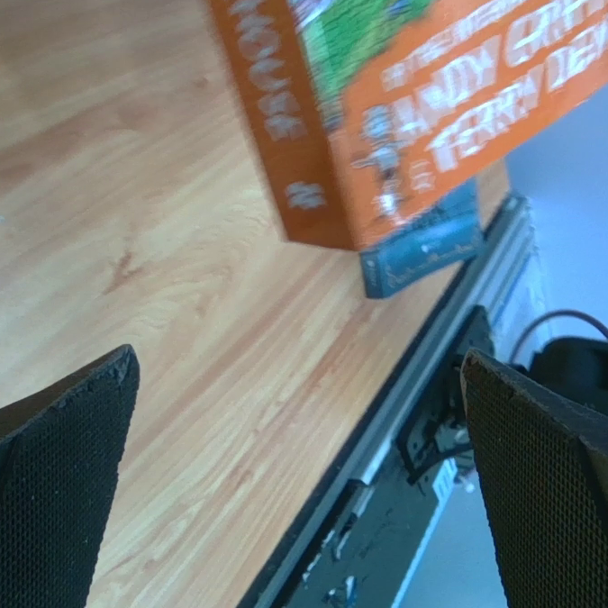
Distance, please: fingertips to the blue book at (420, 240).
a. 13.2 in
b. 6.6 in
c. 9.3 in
a
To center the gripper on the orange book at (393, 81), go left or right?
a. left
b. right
b
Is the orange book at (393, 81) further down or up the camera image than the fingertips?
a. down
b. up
b
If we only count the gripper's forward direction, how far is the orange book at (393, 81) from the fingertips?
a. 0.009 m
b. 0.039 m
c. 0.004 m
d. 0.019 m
b
